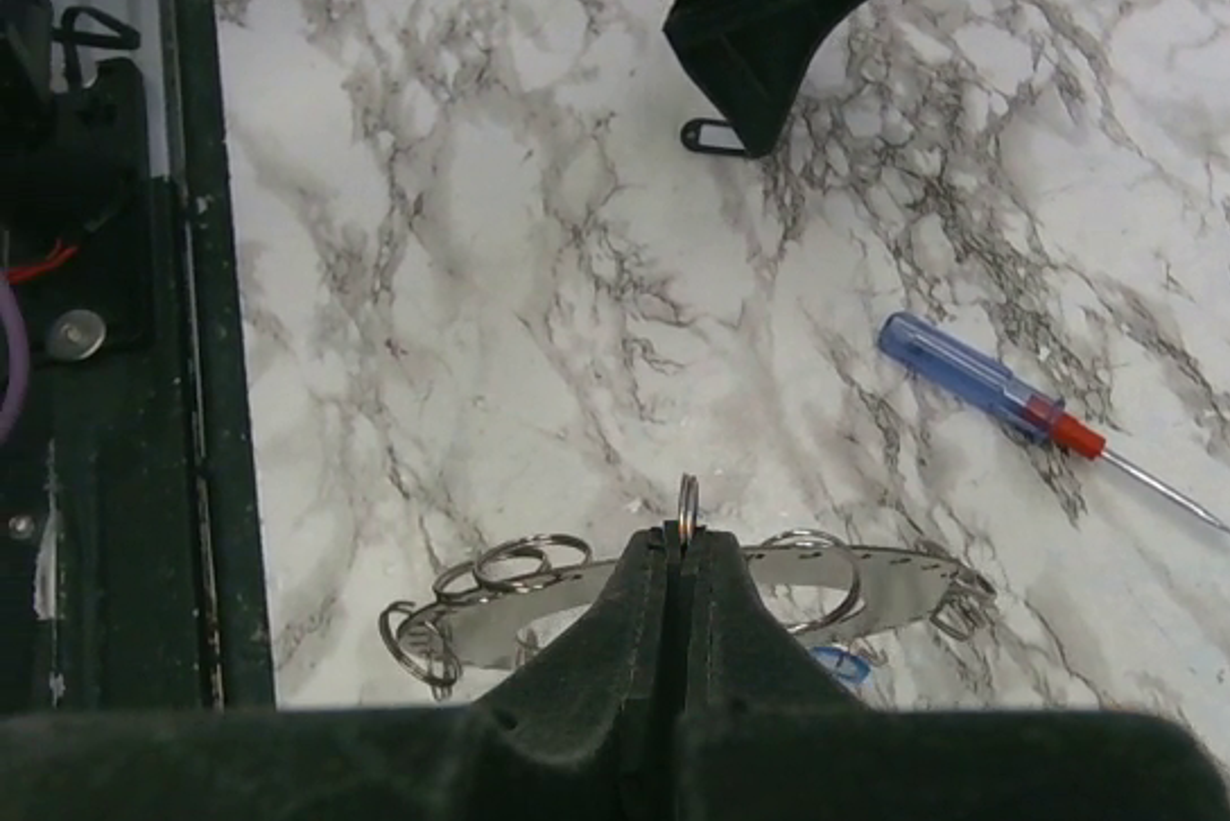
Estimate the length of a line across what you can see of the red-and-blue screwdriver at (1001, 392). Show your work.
Physical size ≈ 18.6 cm
Endpoints: (884, 325), (1219, 518)
Size in pixels = √((1219 - 884)² + (518 - 325)²) = 387 px
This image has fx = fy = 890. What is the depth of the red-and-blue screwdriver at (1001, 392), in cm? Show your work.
Depth = focal length · physical size / size in pixels = 890 · 18.6 / 387 = 42.8 cm
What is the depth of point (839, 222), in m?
0.486
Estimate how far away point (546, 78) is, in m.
0.526
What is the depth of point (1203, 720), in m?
0.388
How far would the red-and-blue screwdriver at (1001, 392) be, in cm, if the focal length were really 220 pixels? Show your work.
Depth = focal length · physical size / size in pixels = 220 · 18.6 / 387 = 10.6 cm
